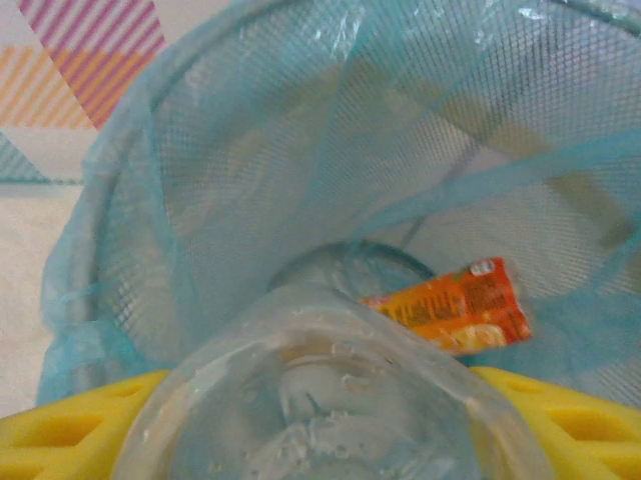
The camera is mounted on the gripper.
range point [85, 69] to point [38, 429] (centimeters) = 31
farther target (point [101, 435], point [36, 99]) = point [36, 99]
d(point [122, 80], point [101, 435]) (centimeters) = 32
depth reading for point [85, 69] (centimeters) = 30
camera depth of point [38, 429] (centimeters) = 7
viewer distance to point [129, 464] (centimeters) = 7
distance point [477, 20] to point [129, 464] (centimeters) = 21
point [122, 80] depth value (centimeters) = 31
